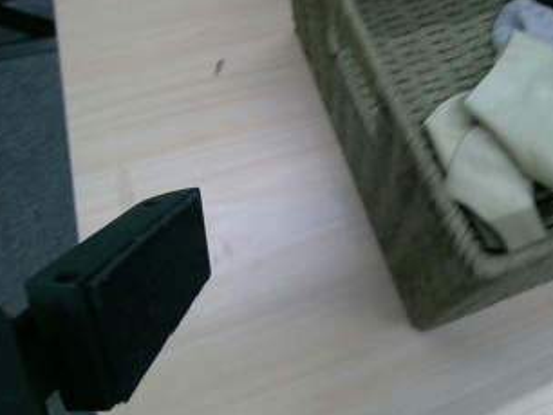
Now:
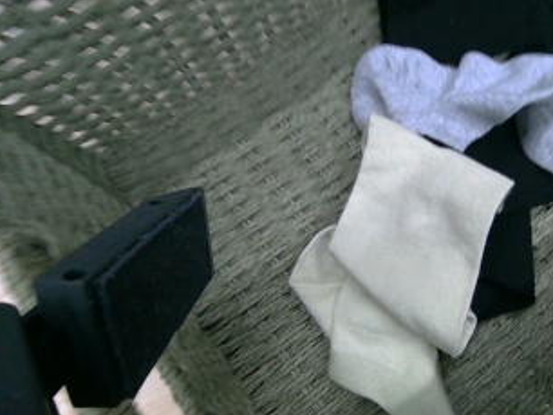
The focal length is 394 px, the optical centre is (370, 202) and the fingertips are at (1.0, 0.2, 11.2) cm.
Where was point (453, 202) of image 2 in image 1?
out of view
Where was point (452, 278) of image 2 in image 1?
out of view
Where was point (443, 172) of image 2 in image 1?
out of view
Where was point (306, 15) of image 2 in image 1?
out of view
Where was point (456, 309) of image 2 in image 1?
out of view
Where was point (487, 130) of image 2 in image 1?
out of view
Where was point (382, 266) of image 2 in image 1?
[507, 116]
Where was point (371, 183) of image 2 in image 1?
[507, 67]
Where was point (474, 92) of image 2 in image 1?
out of view
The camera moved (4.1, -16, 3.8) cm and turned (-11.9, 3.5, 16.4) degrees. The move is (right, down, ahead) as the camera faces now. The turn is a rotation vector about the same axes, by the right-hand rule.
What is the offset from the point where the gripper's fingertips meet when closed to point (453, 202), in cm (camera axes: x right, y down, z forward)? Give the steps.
Same point in image 1: out of view, so can't triangulate
Depth ≈ 19.6 cm
Right of the camera = (x − centre x) × depth ÷ focal length = (453 − 370) × 19.6 ÷ 394 = 4.1 cm
Down from the camera = (y − centre y) × depth ÷ focal length = (202 − 202) × 19.6 ÷ 394 = 0.0 cm
From the fingertips = (right, down, depth) − fingertips = (4.1, 0.0, 19.6) − (1.0, 0.2, 11.2) = (3.1, -0.2, 8.4) cm
Is that point where the fingertips would close? no
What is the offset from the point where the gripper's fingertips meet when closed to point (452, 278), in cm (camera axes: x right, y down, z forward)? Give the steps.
Same point in image 1: out of view, so can't triangulate
Depth ≈ 19.1 cm
Right of the camera = (x − centre x) × depth ÷ focal length = (452 − 370) × 19.1 ÷ 394 = 4.0 cm
Down from the camera = (y − centre y) × depth ÷ focal length = (278 − 202) × 19.1 ÷ 394 = 3.7 cm
From the fingertips = (right, down, depth) − fingertips = (4.0, 3.7, 19.1) − (1.0, 0.2, 11.2) = (3.0, 3.5, 7.9) cm
Is that point where the fingertips would close? no
